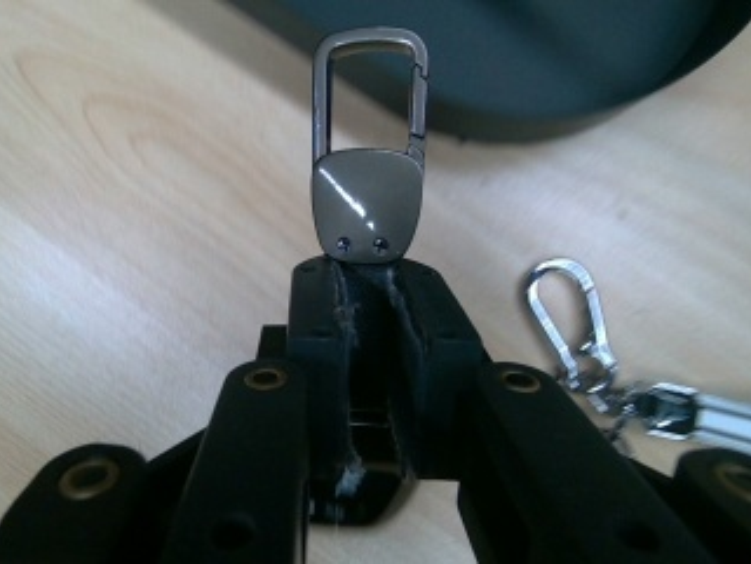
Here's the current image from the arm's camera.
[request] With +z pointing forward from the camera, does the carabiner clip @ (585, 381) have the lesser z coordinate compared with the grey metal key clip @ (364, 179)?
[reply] No
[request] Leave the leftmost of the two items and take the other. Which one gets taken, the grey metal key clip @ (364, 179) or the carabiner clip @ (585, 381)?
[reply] The carabiner clip
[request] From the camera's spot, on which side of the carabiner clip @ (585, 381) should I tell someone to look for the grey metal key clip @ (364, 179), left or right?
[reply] Left
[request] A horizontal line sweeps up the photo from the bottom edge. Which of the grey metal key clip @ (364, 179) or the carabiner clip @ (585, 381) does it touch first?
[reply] The carabiner clip
